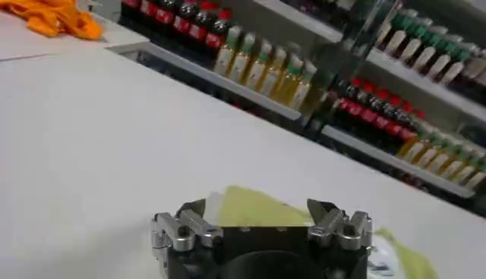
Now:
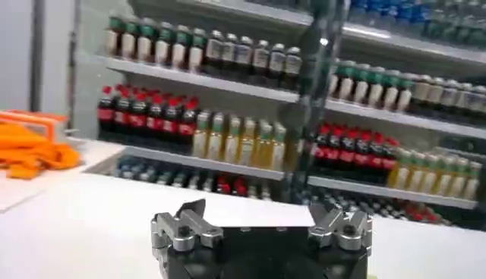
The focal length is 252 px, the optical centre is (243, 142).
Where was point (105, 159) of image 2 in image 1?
[128, 44]
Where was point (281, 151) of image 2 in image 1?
[304, 91]
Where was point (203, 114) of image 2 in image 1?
[235, 29]
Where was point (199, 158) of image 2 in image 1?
[219, 76]
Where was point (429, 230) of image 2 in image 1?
[432, 201]
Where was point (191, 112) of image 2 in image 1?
[223, 24]
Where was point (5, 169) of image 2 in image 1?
[25, 19]
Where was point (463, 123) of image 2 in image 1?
out of view
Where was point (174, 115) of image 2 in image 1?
[204, 22]
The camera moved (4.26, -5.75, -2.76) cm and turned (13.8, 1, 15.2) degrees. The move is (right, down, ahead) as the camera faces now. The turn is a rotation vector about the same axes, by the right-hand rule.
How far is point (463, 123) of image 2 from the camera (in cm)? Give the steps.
In image 1: out of view, so can't triangulate
Depth ≈ 121.9 cm
